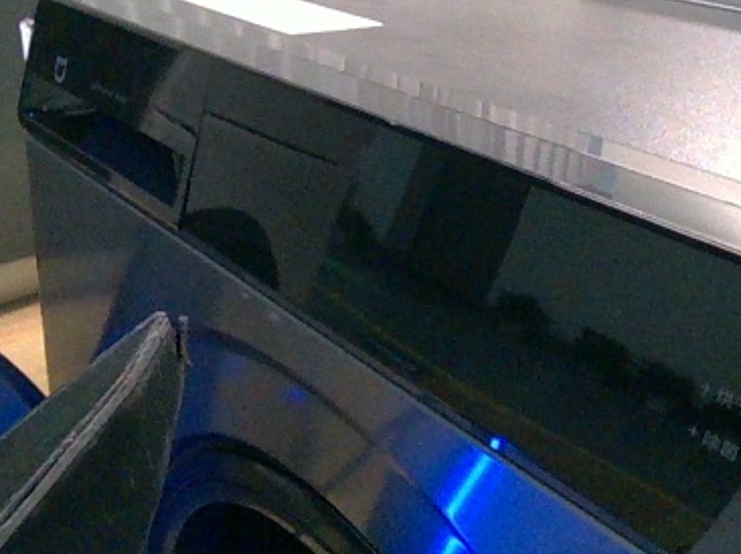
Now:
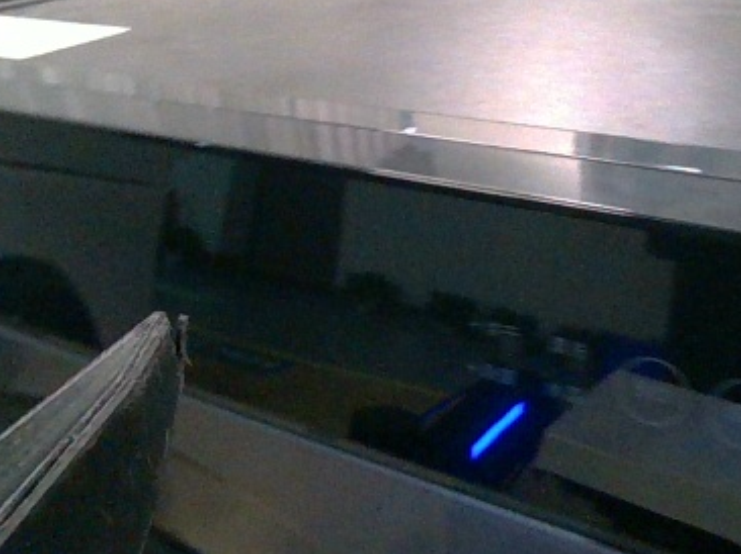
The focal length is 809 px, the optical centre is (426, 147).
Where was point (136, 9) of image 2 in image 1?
[388, 5]
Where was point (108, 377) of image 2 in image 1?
on the gripper
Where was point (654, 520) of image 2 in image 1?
out of view
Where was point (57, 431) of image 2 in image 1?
on the gripper
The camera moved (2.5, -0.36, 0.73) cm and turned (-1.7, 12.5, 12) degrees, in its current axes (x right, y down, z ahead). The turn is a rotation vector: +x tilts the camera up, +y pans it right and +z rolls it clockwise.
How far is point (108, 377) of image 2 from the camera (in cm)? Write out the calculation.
In image 1: it moves with the camera, so can't triangulate
Depth by eye: about 8.4 cm
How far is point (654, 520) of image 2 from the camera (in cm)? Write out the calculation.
In image 1: out of view, so can't triangulate
Depth by eye: about 22.0 cm
